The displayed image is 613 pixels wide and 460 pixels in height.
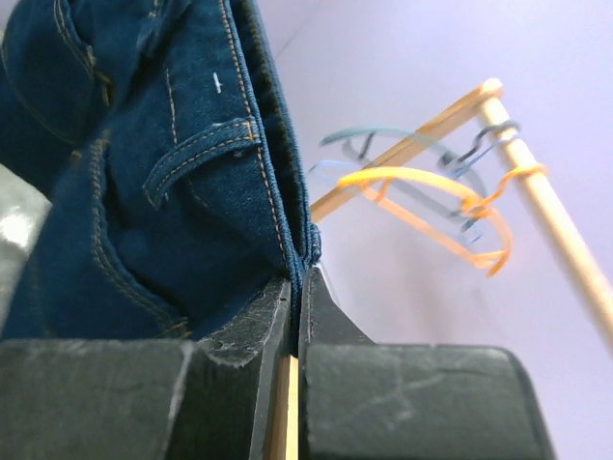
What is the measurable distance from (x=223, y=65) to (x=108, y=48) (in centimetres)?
7.4

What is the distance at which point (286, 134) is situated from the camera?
14.8cm

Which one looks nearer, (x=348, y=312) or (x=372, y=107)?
(x=372, y=107)

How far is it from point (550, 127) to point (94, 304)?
74.3cm

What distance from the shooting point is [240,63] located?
14.5 cm

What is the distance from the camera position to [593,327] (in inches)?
24.10

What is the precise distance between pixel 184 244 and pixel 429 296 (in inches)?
29.72

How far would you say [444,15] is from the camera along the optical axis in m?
0.763

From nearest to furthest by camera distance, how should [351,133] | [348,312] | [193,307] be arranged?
[193,307] → [351,133] → [348,312]

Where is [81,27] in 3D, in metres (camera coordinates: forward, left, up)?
(0.191, 0.114, 0.102)

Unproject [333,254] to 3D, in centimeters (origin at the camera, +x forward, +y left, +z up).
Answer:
(101.5, -7.2, -6.6)

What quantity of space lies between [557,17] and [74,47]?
0.758 meters

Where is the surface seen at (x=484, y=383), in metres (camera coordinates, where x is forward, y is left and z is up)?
(0.031, -0.015, -0.013)

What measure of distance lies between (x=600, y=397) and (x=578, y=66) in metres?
0.550

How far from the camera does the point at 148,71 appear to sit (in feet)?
0.546

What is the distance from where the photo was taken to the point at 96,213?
0.178 m

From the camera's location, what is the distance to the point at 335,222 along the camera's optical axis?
1.002 m

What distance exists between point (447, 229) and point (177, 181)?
2.384 feet

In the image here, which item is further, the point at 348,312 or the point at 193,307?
the point at 348,312

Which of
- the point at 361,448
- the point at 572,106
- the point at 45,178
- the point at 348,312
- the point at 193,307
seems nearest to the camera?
the point at 361,448

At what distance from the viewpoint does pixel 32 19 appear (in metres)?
0.198

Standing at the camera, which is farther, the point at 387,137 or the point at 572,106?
the point at 387,137

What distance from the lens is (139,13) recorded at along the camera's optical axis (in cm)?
16.9
